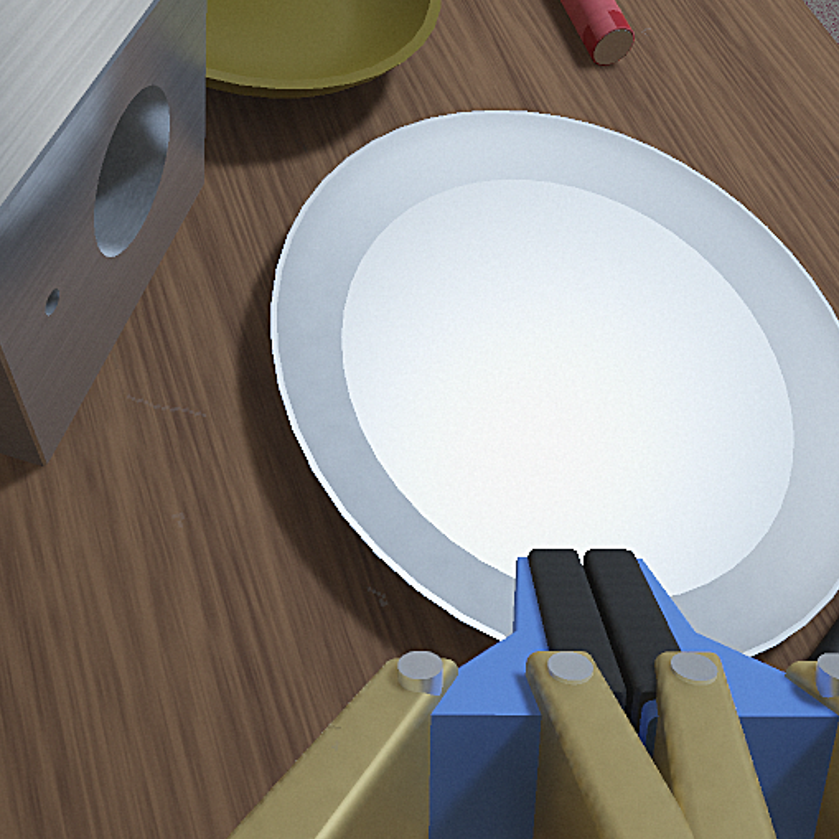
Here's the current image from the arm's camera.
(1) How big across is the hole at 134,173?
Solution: 1.2 inches
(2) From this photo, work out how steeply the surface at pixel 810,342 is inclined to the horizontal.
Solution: 31 degrees
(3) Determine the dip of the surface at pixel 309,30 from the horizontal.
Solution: 0 degrees
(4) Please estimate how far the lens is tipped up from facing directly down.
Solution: 31 degrees
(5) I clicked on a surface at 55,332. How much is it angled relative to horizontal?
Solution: 90 degrees
